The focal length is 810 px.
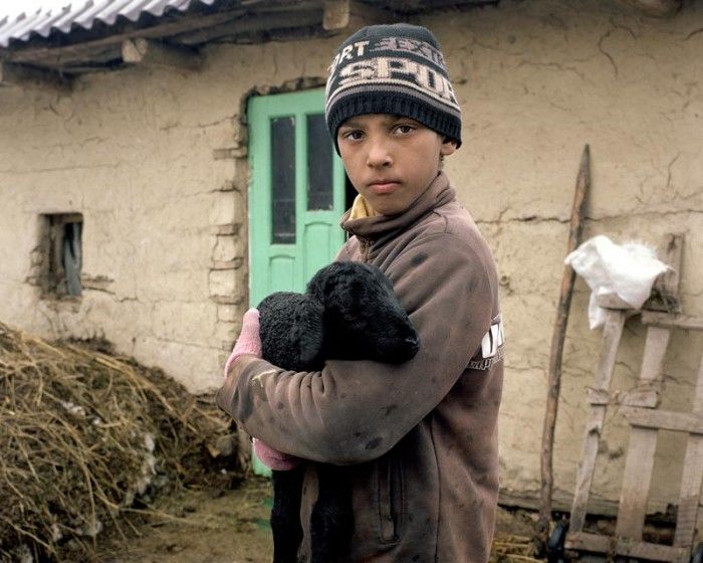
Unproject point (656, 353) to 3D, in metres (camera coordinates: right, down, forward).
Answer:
(1.41, 0.33, 3.75)

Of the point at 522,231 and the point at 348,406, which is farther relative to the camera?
the point at 522,231

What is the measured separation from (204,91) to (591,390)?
3.09 metres

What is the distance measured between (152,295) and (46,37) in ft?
6.00

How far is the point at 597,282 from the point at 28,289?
4.67 metres

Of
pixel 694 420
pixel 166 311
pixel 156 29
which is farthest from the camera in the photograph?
pixel 166 311

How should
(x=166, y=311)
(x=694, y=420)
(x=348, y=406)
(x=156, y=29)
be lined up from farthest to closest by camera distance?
(x=166, y=311) > (x=156, y=29) > (x=694, y=420) > (x=348, y=406)

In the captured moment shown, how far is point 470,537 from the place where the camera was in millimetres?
1424

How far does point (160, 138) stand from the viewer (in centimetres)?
559

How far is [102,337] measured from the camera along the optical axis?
6.07 m

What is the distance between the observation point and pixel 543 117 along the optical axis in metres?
4.10

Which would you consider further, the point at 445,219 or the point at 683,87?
the point at 683,87

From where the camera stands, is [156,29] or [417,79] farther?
[156,29]

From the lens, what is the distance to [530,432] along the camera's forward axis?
4219mm

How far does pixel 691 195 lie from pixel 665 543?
166 cm

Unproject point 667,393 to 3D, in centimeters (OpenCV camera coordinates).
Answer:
(150, 53, 387)

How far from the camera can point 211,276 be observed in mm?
5363

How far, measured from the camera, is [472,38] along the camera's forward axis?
4.25 metres

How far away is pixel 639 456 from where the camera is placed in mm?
3764

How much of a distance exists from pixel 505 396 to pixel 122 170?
3.26 metres

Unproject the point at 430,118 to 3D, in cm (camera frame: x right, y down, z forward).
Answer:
(14, -28, 140)

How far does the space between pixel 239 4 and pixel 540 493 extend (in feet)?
9.57

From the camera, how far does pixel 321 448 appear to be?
49.9 inches
